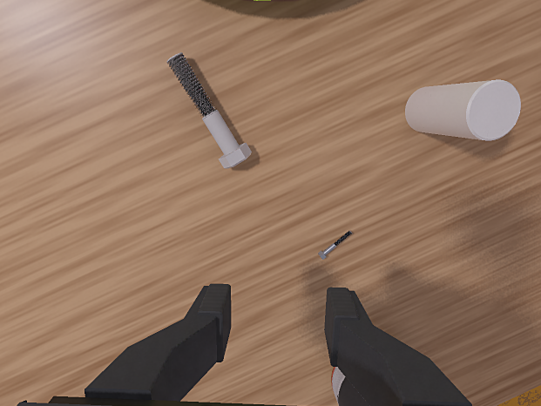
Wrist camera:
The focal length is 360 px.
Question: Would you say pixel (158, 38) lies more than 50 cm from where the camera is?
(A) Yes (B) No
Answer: B

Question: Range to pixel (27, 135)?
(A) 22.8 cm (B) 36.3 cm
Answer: A

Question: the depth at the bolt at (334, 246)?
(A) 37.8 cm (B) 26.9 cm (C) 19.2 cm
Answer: B

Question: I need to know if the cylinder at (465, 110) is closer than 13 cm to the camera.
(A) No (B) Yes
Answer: A

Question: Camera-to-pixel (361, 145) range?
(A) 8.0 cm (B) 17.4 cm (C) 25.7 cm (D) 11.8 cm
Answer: C

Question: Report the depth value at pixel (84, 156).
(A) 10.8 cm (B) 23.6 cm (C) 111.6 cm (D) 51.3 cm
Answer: B

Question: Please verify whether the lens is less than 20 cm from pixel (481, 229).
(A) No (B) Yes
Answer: A

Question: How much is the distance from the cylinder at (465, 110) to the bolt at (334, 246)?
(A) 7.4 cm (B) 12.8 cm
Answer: B

